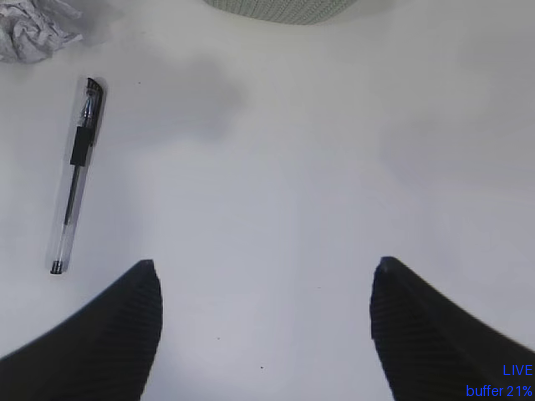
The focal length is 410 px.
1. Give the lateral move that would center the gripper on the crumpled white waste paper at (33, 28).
15.5 centimetres to the left
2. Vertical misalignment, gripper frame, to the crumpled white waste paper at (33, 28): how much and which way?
5.3 centimetres up
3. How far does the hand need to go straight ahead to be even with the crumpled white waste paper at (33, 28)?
about 20.8 centimetres
